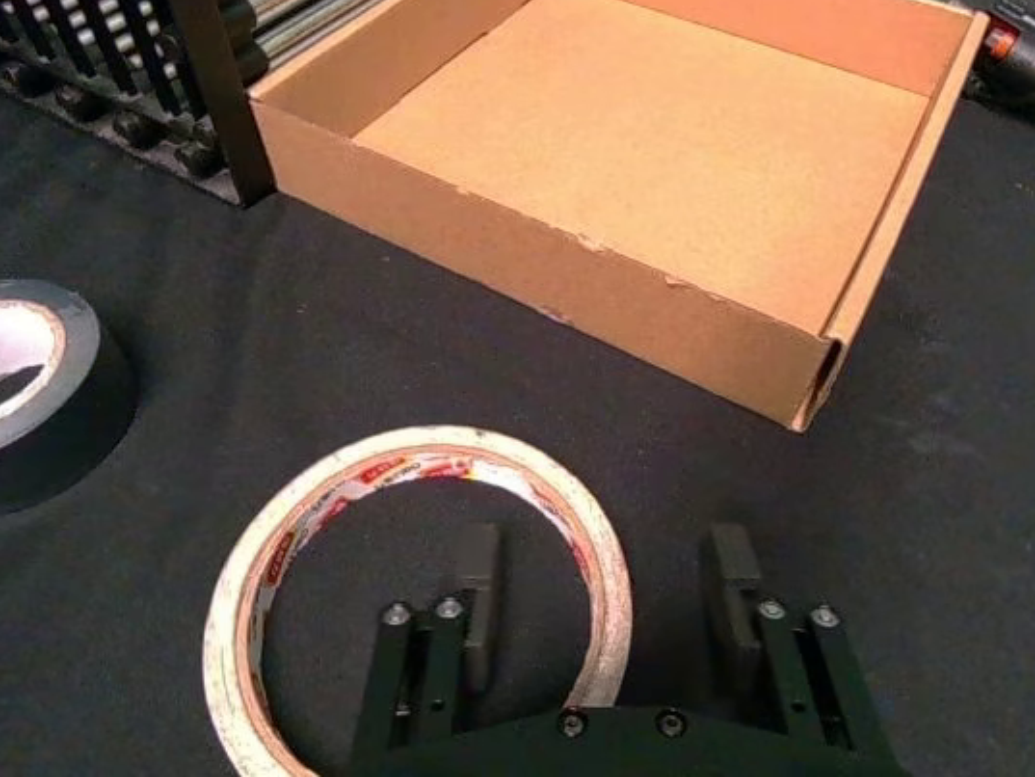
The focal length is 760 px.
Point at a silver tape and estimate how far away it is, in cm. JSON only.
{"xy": [74, 432], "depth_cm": 18.7}
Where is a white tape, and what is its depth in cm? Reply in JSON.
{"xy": [423, 448], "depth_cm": 19.5}
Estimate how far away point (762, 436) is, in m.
0.210
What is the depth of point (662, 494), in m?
0.198
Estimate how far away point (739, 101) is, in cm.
31.5
